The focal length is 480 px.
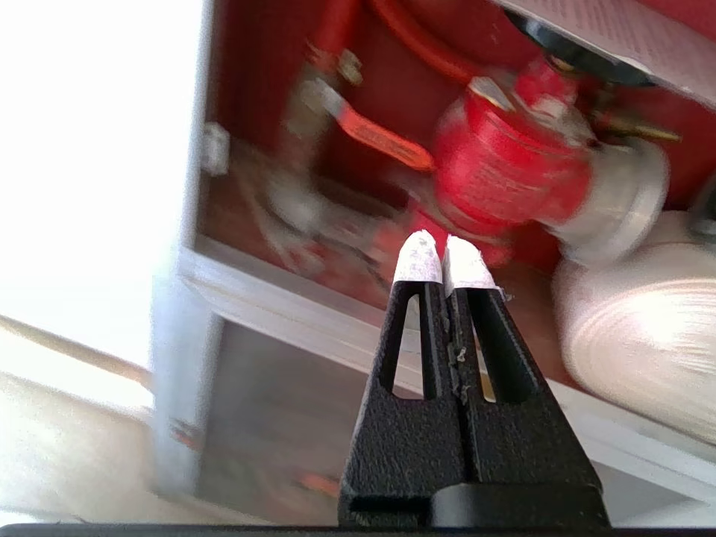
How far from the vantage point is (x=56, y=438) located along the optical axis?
1.163 metres

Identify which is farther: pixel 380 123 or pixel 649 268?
pixel 380 123

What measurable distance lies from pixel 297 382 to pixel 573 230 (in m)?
0.321

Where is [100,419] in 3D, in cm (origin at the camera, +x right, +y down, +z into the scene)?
(-60.8, 35.9, 120.7)

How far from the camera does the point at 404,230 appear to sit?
439 millimetres

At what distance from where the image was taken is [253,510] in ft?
3.071

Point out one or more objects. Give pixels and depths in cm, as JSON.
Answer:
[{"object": "red valve", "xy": [509, 167], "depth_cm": 32.4}, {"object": "white printed inspection card", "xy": [654, 48], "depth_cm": 27.4}]

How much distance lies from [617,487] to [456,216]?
37.7 centimetres

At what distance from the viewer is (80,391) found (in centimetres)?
116.4

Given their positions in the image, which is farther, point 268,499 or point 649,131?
point 268,499

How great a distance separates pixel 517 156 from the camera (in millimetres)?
320

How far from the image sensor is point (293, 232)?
0.472 m

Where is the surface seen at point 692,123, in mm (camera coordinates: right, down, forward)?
(277, -120, 378)

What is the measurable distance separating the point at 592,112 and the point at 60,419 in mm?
1286

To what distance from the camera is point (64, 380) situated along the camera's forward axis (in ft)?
3.771

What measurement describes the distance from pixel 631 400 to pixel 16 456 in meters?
1.251

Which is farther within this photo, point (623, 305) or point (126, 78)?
point (126, 78)

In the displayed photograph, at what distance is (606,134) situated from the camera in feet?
1.210
